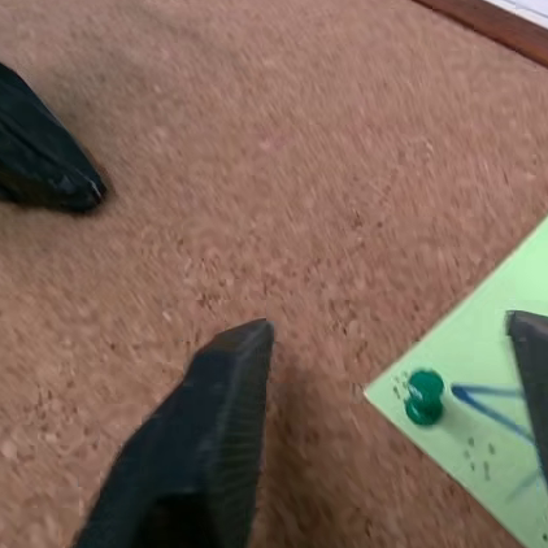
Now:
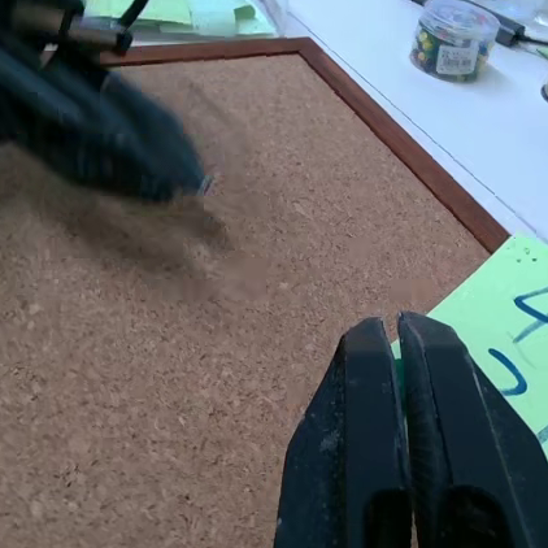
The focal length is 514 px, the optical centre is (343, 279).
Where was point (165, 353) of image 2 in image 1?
[135, 249]
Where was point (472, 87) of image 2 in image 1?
out of view
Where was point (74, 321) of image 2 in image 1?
[23, 241]
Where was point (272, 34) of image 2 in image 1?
out of view
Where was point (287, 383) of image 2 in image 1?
[289, 247]
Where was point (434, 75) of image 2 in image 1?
out of view
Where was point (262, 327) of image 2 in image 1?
[247, 194]
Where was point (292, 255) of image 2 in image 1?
[269, 110]
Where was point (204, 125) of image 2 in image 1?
[141, 9]
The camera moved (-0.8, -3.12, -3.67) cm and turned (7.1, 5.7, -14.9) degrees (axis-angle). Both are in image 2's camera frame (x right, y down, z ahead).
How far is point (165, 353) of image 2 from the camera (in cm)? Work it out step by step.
In image 1: (135, 249)
Lens distortion: small
Without the rotation = (135, 249) rotated by (-7.1, -5.7, 14.9) degrees = (82, 251)
Parallax in y = 251 − 353 = -102 px
Pixels from centre = 251 − 279 = -28 px
Depth = (focal length × move down − pixels from centre × move ahead) / parallax = (514 × (-3.12) − (-28) × (-3.67)) / (-102) = (-1603.68 − 102.76) / (-102) = -1706.44 / (-102) = 16.7 cm
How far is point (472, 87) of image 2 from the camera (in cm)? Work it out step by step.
In image 1: out of view, so can't triangulate
Depth ≈ 38.4 cm
